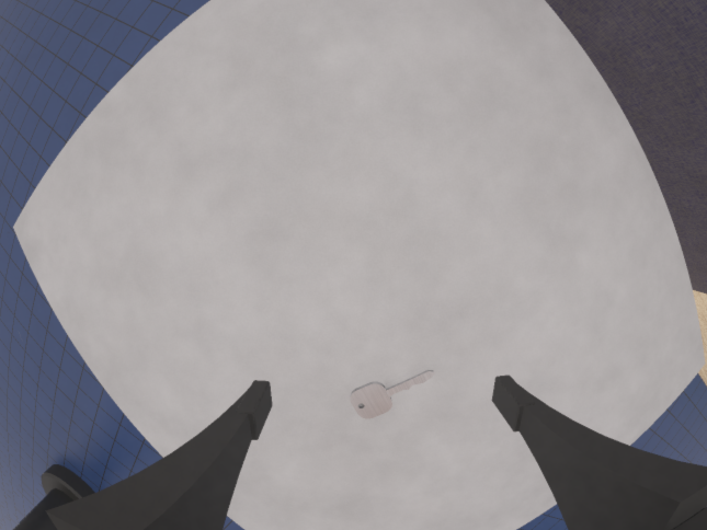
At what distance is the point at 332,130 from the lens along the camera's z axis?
0.185 m

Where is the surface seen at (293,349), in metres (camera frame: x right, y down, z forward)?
(-0.037, 0.052, 0.205)

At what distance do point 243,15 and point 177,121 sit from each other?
0.081 m

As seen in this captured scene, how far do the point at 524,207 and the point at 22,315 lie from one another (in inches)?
16.31

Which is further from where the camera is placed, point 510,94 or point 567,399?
point 567,399

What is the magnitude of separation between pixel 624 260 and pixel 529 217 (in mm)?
89

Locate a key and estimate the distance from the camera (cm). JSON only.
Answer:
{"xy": [381, 395], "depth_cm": 20.5}

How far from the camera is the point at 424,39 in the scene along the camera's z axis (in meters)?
0.174

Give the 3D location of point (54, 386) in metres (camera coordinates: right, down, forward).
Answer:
(-0.274, 0.113, 0.219)

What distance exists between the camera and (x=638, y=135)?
454 mm

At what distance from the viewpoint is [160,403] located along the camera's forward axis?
0.214 m

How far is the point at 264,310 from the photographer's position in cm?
20.1

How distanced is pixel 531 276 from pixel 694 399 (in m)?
0.282

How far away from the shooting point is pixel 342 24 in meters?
0.174

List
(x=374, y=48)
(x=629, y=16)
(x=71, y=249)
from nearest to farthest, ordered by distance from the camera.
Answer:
(x=374, y=48), (x=71, y=249), (x=629, y=16)

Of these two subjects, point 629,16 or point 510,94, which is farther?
point 629,16

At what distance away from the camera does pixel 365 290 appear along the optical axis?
0.198 metres

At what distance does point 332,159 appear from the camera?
0.187m
